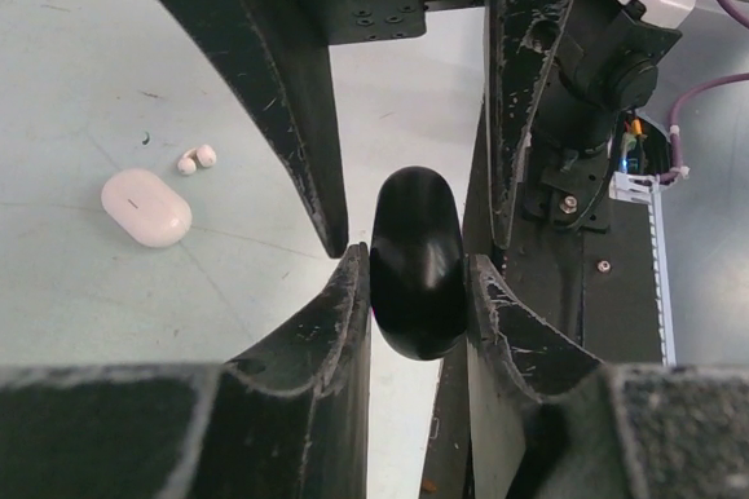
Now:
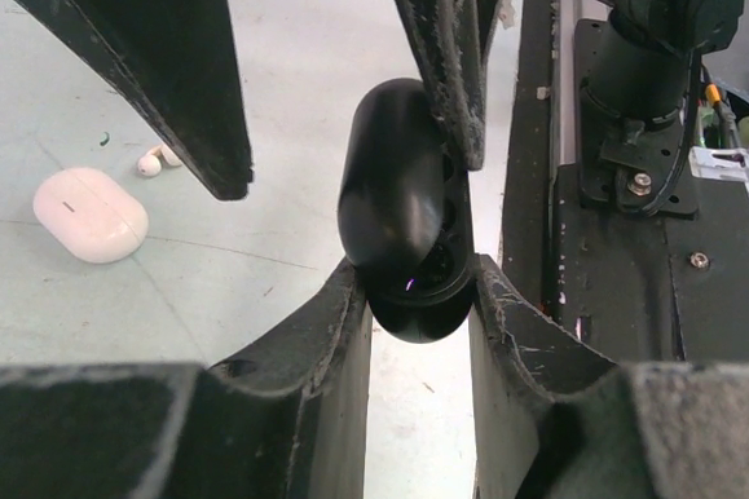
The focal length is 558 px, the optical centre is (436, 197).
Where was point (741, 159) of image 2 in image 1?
[650, 185]
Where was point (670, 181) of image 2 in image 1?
[592, 205]
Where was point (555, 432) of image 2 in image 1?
on the gripper
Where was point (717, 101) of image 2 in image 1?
[638, 134]
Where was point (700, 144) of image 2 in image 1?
[621, 168]
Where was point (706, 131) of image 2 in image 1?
[629, 153]
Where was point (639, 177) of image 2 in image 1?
[568, 199]
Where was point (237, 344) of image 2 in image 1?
[264, 319]
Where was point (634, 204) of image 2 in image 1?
[562, 221]
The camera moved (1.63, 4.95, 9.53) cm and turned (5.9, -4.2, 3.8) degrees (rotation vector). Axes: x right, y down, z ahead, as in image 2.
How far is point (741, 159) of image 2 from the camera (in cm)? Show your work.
Match in image 1: (650, 185)
Lens distortion: small
Corrected for the turn = (650, 185) rotated by (-5.9, 4.2, -3.8) degrees = (699, 227)
Disparity in y = 227 - 159 = 68 px
Pixels from centre = 227 - 197 = 30 px
Depth = (focal length * move down - pixels from centre * move ahead) / disparity = (558 * 4.95 - 30 * 9.53) / 68 = (2762.1 - 285.9) / 68 = 2476.2 / 68 = 36.4 cm
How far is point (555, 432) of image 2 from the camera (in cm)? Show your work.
Match in image 1: it moves with the camera, so can't triangulate
Depth: about 4.9 cm
